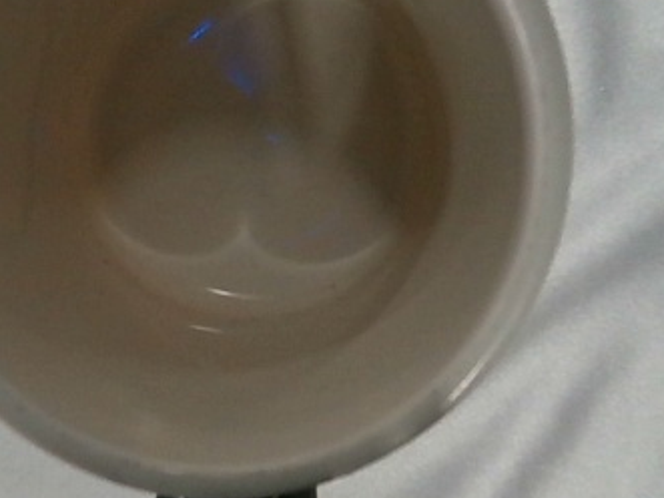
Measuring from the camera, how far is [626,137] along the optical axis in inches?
7.77

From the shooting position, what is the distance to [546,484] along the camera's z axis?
0.694 ft

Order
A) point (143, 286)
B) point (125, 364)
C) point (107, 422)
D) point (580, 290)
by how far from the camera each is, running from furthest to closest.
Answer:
1. point (580, 290)
2. point (143, 286)
3. point (125, 364)
4. point (107, 422)

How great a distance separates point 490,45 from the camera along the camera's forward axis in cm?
18.4

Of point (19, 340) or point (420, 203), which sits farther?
point (420, 203)

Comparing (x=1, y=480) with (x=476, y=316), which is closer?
(x=476, y=316)

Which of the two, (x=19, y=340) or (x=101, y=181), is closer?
(x=19, y=340)

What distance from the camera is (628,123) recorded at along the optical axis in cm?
19.7

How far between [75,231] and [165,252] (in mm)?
25

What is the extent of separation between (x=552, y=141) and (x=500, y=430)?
7.7 centimetres

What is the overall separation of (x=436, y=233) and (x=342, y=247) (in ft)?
0.076

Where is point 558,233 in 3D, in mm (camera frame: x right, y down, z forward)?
(56, -4, 195)

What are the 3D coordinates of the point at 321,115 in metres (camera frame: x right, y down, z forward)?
(-0.003, -0.032, 0.184)

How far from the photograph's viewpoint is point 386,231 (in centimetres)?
18.9

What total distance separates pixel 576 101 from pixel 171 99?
0.100 metres

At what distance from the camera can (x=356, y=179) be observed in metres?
0.187

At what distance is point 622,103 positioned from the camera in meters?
0.196

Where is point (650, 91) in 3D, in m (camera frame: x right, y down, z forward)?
(0.079, -0.039, 0.196)

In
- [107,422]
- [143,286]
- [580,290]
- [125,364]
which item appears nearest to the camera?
[107,422]

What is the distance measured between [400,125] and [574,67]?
4.8cm

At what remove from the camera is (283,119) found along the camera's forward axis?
0.184m

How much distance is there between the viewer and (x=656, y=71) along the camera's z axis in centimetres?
19.5

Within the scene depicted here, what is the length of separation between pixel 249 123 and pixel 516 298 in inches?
3.09
